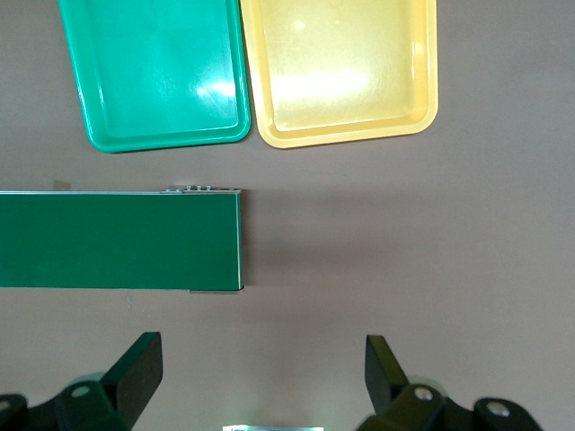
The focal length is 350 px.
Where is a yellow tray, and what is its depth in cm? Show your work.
Position in the image: (344, 69)
Endpoints: (250, 74), (436, 70)
Span in pixels = √((436 − 250)² + (74 − 70)²) = 186 px
True span ≈ 26.8 cm
Depth = focal length × true span ÷ span in pixels = 350 × 26.8 ÷ 186 = 50.4 cm
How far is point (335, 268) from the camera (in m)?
0.592
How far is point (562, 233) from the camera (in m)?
0.566
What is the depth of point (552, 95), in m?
0.517
